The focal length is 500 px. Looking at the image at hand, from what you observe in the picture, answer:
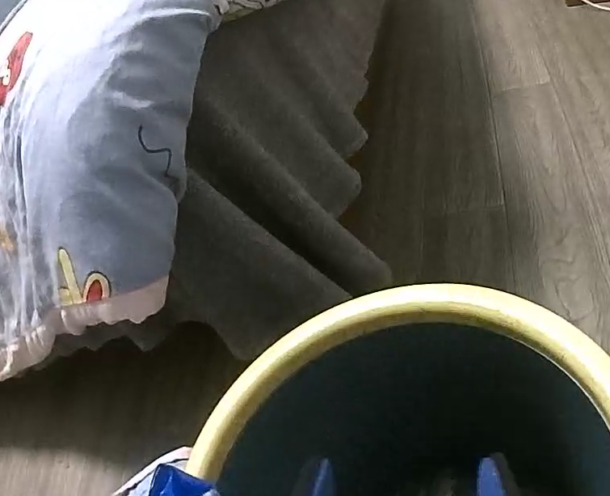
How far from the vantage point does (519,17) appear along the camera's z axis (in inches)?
40.06

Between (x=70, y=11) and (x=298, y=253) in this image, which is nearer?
(x=70, y=11)

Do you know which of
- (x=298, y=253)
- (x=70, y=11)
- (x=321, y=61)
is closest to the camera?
(x=70, y=11)

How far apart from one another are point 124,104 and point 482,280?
1.498 feet

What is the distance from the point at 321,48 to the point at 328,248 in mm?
314

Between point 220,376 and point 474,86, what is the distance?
0.68m

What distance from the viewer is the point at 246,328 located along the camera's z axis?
47.9 centimetres

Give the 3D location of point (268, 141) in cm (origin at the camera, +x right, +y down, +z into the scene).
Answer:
(-3.6, -9.9, 45.5)

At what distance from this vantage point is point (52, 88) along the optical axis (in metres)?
0.29

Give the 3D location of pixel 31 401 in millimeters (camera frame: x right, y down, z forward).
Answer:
(-633, 301, 964)

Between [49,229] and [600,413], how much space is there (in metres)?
0.33

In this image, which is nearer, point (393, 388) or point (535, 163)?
point (393, 388)

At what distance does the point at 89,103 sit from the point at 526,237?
516 mm

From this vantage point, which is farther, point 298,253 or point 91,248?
point 298,253

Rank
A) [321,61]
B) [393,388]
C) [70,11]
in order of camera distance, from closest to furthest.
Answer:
1. [393,388]
2. [70,11]
3. [321,61]

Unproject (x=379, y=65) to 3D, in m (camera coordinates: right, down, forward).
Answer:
(0.157, -0.440, 1.123)

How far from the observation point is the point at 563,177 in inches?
24.37

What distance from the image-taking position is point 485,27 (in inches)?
40.88

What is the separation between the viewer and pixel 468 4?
3.884ft

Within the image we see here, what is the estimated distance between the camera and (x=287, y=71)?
528 mm

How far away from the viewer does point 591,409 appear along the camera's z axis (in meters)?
0.19

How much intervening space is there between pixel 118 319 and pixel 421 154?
0.63 meters

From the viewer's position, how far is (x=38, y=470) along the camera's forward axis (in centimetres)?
81.2
